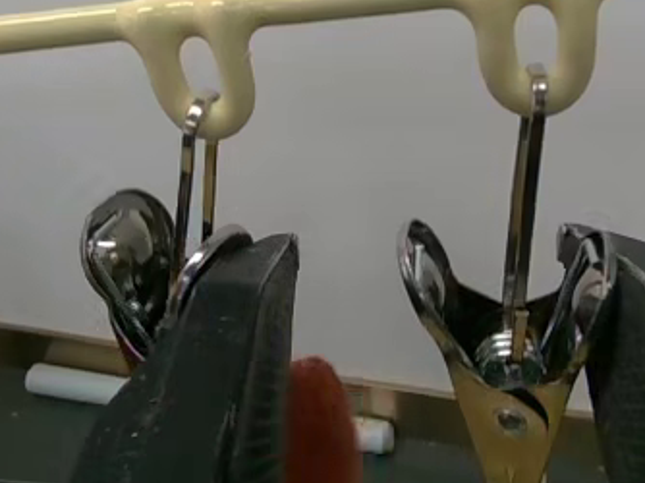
Between the spot at pixel x=609, y=321 and the spot at pixel x=238, y=60, which is at greater depth?
=> The spot at pixel x=238, y=60
which one is more distant the spot at pixel x=576, y=10 or the spot at pixel x=638, y=331
=> The spot at pixel x=576, y=10
Is the distance from the camera to the spot at pixel x=541, y=398 smaller than the distance from the camera to the spot at pixel x=186, y=335?
=> Nope
How much distance separates the camera from the spot at pixel x=261, y=248? Give it in cm.
=> Approximately 9.3 centimetres
How far from the spot at pixel x=186, y=335 is the spot at pixel x=576, y=10? Give it in cm.
=> Approximately 7.6 centimetres
